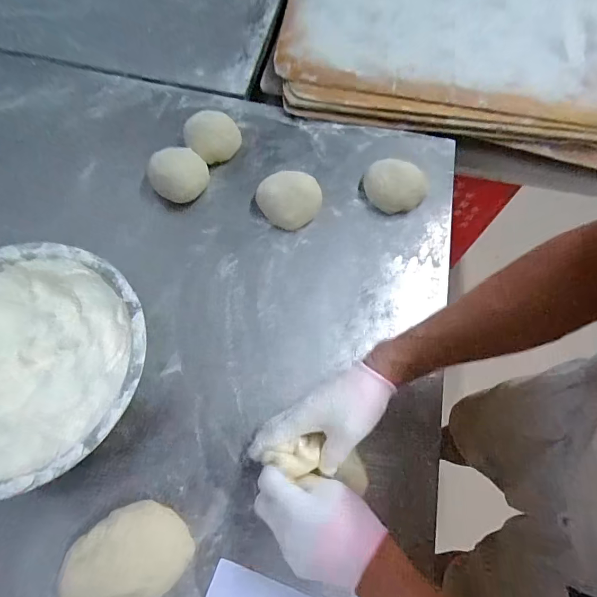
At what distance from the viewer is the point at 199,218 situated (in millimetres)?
647

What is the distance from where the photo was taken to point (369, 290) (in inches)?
23.55

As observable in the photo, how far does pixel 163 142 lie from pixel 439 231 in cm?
51.3

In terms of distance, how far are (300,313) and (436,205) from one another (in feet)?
1.009

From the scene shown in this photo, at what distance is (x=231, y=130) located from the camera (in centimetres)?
70.9

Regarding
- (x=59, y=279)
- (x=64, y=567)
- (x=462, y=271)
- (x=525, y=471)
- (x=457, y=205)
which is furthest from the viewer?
(x=462, y=271)

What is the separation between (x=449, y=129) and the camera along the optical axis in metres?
0.734

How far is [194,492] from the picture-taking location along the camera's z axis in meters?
0.481

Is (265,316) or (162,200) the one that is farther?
(162,200)

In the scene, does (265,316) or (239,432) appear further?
(265,316)

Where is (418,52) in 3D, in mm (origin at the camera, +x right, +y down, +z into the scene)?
(246, -504, 821)

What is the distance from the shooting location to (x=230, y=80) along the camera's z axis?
0.791m

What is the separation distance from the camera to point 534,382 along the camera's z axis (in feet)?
2.102

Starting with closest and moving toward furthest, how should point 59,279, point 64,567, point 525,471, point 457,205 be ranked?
point 64,567
point 59,279
point 525,471
point 457,205

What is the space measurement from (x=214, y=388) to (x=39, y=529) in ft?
0.812

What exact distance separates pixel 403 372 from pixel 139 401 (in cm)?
33.7

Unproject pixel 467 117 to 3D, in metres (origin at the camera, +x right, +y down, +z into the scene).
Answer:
(0.307, -0.330, 0.728)

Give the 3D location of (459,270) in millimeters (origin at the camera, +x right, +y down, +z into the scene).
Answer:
(504, -89, 1252)

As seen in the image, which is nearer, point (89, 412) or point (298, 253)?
point (89, 412)

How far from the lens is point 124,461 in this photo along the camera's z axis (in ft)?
1.616

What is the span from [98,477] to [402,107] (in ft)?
2.462

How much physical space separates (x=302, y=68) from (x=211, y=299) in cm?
47.3

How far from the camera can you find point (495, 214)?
110.8cm
